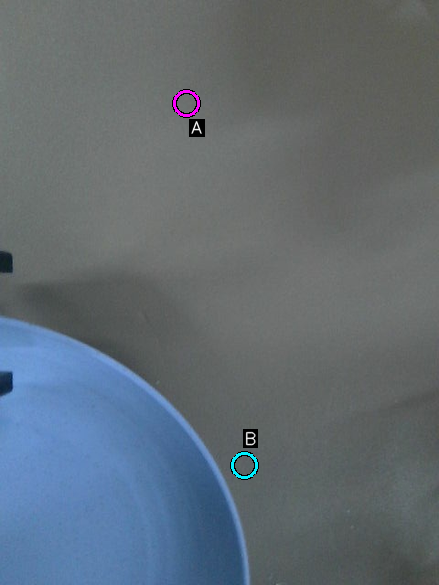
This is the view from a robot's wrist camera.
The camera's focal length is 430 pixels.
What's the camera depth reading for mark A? 182 millimetres.
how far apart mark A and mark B 162 millimetres.
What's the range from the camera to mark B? 193 millimetres.
